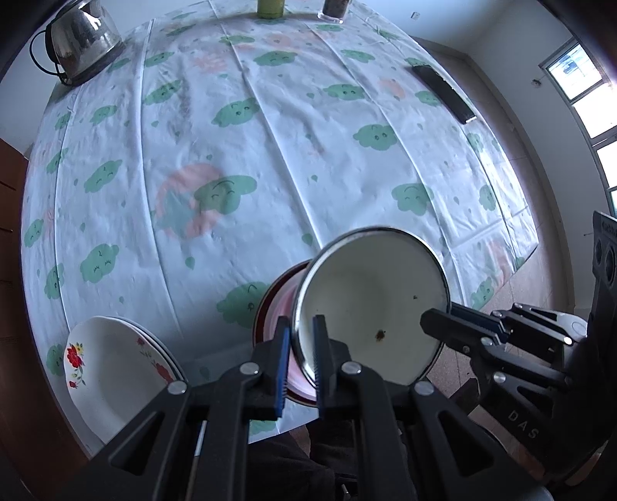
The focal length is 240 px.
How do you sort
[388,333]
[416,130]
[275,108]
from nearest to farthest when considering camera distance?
[388,333] → [275,108] → [416,130]

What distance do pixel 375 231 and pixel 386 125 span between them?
9.87 inches

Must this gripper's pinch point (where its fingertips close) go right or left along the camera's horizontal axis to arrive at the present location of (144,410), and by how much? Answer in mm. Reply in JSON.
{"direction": "left", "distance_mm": 50}

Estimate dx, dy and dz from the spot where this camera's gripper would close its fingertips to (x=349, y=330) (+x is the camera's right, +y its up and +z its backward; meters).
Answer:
(0.035, -0.014, -0.034)

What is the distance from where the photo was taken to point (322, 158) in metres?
0.26

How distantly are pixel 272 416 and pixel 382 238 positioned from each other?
11.2 centimetres

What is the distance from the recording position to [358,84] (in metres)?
0.29

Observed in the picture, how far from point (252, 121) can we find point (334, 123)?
0.11 m

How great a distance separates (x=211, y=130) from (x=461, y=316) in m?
0.32

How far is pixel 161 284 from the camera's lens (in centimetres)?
21.9

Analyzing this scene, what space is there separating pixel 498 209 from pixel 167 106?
56.0cm

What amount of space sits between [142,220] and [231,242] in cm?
11.5

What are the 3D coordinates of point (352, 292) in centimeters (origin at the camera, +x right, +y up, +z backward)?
(3.6, -2.0, -16.4)

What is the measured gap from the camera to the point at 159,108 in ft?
0.79

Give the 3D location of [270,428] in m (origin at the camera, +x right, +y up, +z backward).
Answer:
(-0.035, -0.185, -0.216)

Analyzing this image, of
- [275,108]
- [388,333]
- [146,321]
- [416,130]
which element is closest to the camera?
[388,333]

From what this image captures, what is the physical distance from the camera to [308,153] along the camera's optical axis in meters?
0.26

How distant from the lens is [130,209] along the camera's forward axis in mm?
221

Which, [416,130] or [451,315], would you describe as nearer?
[451,315]

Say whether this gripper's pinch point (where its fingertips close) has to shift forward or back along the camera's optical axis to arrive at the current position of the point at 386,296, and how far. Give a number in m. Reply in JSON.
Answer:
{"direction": "forward", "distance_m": 0.034}

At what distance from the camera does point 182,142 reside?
23.9 cm

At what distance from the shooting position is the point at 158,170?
0.23 meters

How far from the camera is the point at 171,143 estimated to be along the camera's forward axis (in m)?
0.24

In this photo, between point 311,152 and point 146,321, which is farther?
point 311,152

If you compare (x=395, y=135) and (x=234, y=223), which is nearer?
(x=234, y=223)

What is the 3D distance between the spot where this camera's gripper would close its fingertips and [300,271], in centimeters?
5.4

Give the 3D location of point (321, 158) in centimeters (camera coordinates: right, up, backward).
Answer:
(2.3, 12.5, -26.0)
